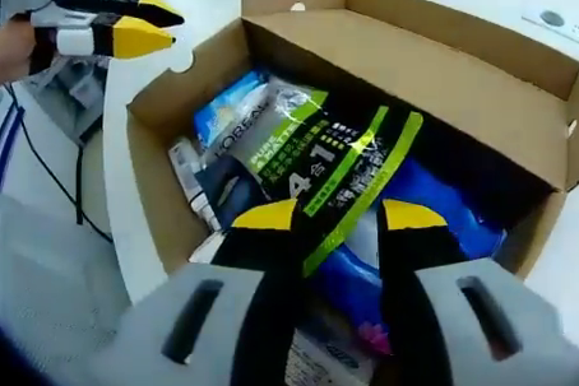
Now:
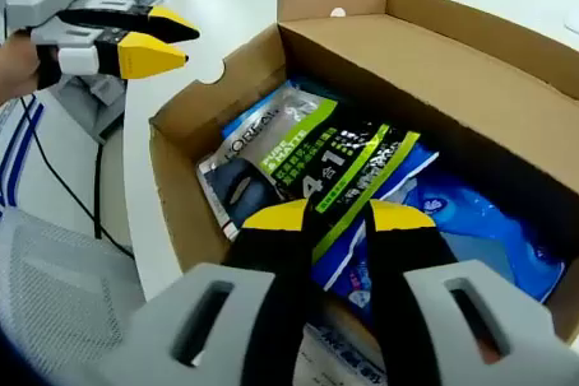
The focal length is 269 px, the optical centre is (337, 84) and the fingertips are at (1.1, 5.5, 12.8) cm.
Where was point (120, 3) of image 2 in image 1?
out of view
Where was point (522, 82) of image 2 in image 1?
[474, 67]
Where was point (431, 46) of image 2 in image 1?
[388, 37]
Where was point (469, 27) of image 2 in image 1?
[425, 19]
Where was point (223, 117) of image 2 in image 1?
[194, 104]
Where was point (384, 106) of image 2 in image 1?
[341, 92]
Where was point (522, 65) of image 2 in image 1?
[475, 52]
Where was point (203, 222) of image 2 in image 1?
[176, 203]
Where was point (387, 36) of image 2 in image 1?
[344, 28]
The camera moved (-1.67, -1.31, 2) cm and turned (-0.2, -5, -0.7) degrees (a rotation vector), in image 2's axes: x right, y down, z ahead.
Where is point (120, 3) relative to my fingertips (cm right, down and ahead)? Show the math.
In image 1: out of view, so can't triangulate
Depth by eye ≈ 17.0 cm
Right of the camera ≈ -19.0 cm
Down from the camera ≈ -7.1 cm
From the fingertips = (right, down, depth) − fingertips = (-19.0, -7.1, 17.0) − (1.1, 5.5, 12.8) = (-20.1, -12.6, 4.2) cm
If I closed now, would that point be between the fingertips? no
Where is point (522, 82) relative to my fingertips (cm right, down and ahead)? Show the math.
In image 1: (474, 67)
Lens distortion: too large to triangulate
Depth by eye ≈ 18.0 cm
Right of the camera ≈ 14.9 cm
Down from the camera ≈ -0.2 cm
From the fingertips = (right, down, depth) − fingertips = (14.9, -0.2, 18.0) − (1.1, 5.5, 12.8) = (13.8, -5.7, 5.2) cm
If I closed now, would that point be between the fingertips? no
